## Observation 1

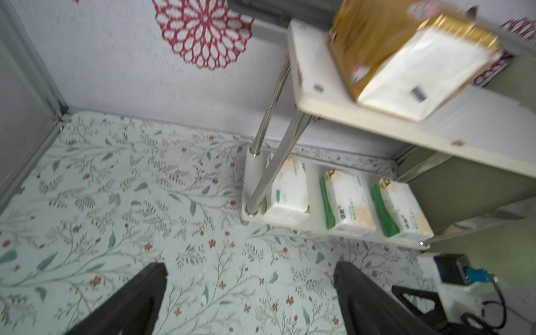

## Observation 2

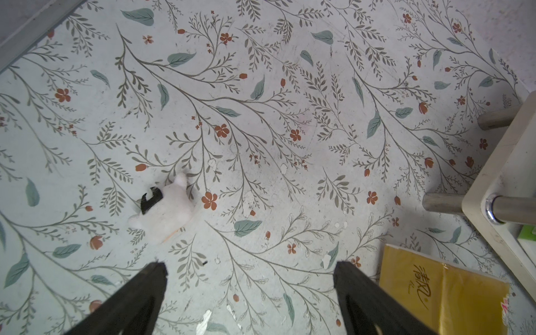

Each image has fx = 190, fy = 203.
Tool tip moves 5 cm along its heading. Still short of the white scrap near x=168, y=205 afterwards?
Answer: Yes.
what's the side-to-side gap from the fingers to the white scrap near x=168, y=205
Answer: 8.0 cm left.
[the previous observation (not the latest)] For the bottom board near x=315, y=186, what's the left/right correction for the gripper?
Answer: 15.9 cm right.
